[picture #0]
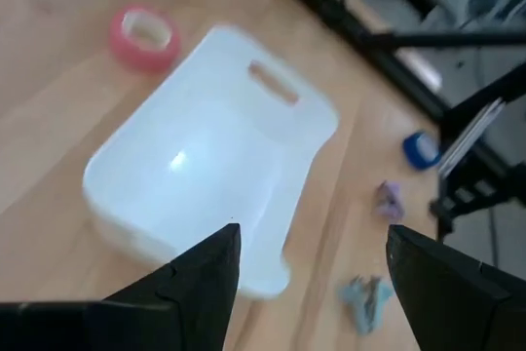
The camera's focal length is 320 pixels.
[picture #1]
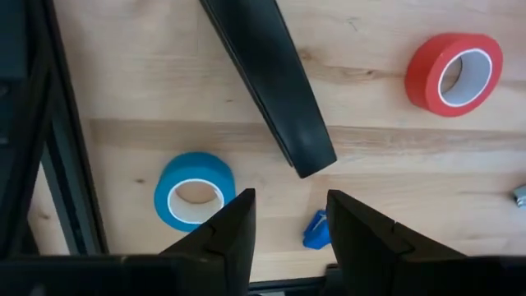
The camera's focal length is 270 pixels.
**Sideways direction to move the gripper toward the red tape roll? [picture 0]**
left

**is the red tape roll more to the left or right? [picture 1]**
right

